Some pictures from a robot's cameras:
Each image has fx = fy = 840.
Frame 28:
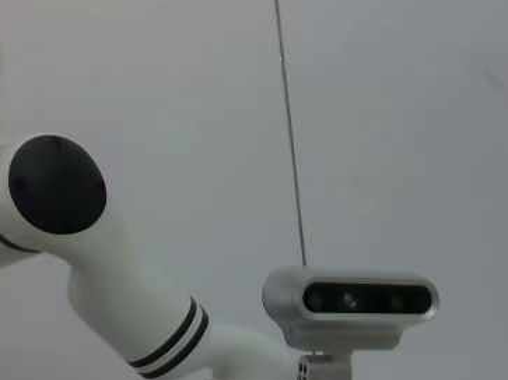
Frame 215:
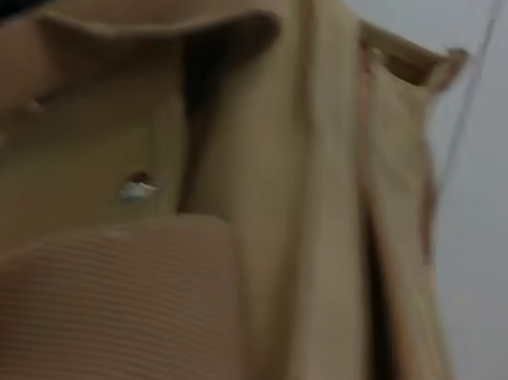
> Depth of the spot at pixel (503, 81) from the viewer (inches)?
25.7 in
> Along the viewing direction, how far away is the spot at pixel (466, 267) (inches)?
25.6 in
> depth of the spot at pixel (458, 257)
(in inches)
25.7 in
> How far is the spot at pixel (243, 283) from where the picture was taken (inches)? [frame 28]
34.4 in
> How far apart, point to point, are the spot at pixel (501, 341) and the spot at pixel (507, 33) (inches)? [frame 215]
9.5 in
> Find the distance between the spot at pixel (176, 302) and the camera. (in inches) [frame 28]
21.2 in
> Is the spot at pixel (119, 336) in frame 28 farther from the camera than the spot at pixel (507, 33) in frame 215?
no
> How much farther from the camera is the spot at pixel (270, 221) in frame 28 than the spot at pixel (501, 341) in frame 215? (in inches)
9.8 in
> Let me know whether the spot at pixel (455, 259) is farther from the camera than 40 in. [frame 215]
no
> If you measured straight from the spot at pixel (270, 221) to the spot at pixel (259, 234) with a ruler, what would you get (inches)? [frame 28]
0.7 in
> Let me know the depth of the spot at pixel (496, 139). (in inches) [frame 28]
36.2 in
